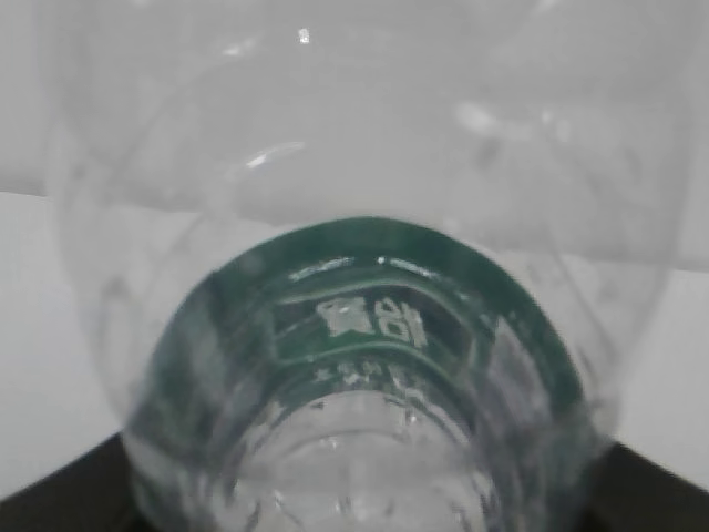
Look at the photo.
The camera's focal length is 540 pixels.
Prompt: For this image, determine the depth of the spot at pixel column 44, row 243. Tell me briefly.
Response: The spot at pixel column 44, row 243 is at a depth of 15.2in.

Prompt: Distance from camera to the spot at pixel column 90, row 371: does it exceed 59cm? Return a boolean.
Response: false

